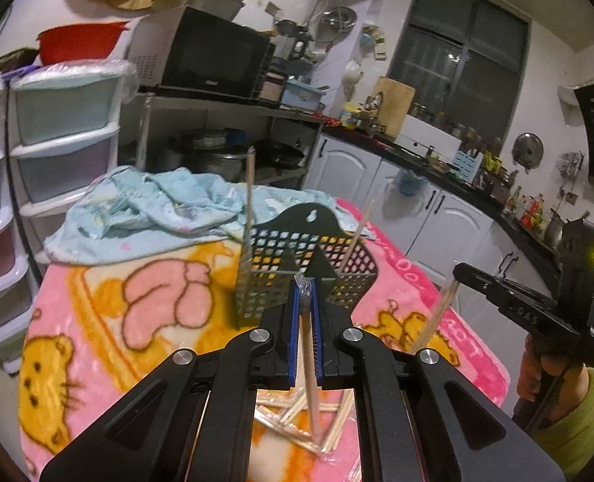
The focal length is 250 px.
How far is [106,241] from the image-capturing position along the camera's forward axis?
32.6 cm

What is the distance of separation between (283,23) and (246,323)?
1166 mm

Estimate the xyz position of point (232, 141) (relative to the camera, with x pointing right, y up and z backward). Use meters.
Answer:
(-0.311, 0.474, -1.084)

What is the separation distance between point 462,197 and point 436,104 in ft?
3.27

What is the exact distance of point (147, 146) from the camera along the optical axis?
865 mm

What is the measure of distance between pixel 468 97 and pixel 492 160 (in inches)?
23.53

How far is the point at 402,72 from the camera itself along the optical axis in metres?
1.65

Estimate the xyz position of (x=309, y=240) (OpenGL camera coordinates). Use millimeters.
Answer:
(18, 1, -346)

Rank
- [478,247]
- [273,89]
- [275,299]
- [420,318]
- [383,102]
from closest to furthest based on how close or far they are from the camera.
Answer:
[275,299] < [420,318] < [273,89] < [478,247] < [383,102]

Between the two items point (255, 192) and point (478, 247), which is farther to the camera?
point (478, 247)

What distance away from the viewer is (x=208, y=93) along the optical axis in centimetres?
64.6

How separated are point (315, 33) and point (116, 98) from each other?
1.58 meters

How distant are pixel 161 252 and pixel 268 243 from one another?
0.642ft

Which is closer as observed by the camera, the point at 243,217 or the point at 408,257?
the point at 243,217

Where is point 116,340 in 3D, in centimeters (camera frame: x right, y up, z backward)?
(-22.0, -12.5, -22.1)

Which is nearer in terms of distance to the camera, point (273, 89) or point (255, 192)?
point (255, 192)

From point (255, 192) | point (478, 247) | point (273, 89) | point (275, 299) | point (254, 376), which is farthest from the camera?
point (478, 247)

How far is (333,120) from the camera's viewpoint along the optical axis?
1403mm

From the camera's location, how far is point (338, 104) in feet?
5.54

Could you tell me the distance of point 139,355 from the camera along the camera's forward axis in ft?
0.73

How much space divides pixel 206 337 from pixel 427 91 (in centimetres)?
229.3

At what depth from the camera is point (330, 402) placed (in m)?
0.25

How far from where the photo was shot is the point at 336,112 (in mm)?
1751
